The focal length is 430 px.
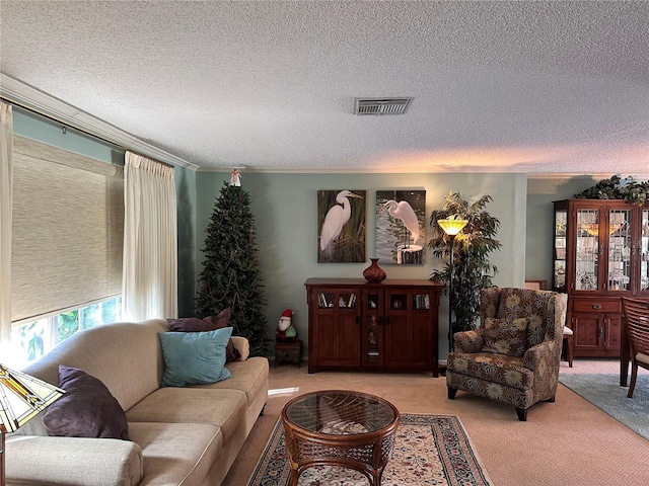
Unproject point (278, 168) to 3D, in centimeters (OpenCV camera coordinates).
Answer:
(-57, -92, 534)

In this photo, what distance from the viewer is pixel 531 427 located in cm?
350

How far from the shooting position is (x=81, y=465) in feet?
5.90

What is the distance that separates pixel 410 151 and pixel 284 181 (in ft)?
5.99

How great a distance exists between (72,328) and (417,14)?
3186 mm

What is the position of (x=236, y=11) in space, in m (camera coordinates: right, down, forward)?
(-0.32, -0.85, 1.58)

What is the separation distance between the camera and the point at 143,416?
260cm

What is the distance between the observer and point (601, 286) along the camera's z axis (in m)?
5.44

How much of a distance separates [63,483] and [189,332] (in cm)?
168

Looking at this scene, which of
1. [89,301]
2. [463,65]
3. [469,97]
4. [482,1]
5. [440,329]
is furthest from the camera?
[440,329]

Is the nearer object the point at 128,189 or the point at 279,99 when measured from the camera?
the point at 279,99

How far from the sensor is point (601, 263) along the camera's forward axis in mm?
5434

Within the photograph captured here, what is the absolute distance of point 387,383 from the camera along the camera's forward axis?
15.1 feet

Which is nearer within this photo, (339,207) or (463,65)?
(463,65)

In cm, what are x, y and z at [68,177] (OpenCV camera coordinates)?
(-177, -45, 299)

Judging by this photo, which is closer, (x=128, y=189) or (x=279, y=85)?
(x=279, y=85)

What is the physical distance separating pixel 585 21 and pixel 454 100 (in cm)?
99

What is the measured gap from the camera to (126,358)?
2.84m

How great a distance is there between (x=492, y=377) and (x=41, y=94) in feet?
12.9

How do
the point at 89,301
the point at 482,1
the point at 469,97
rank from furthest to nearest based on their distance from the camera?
the point at 89,301
the point at 469,97
the point at 482,1

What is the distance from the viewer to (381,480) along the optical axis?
2717mm

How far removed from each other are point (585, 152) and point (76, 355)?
4.49m

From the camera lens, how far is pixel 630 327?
426cm
